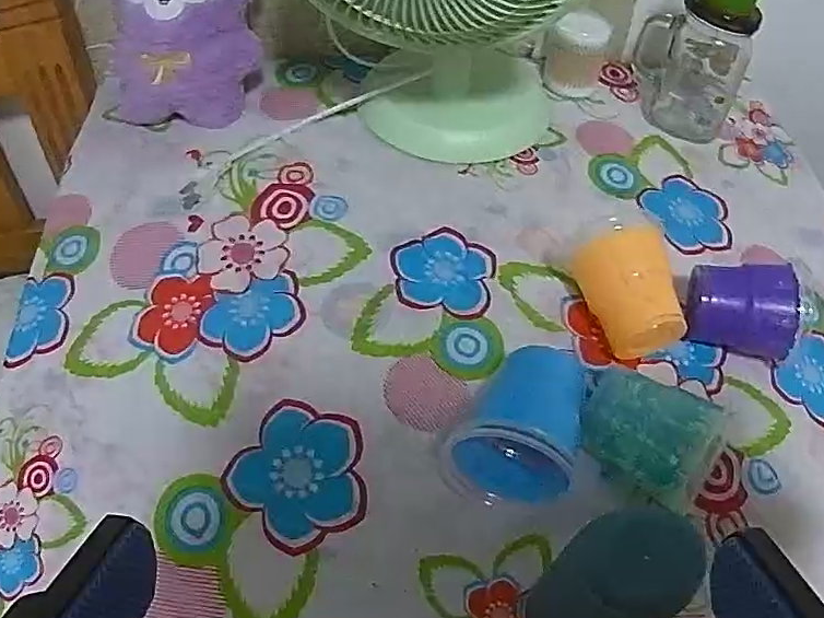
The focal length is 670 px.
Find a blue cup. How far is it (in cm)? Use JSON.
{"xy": [516, 404], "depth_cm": 35.6}
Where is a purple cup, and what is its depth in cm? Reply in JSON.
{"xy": [740, 310], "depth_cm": 42.2}
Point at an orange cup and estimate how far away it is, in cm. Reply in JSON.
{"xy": [619, 265], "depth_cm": 42.6}
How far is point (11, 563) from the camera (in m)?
0.340
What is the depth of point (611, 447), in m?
0.377
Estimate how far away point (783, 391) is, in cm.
44.5
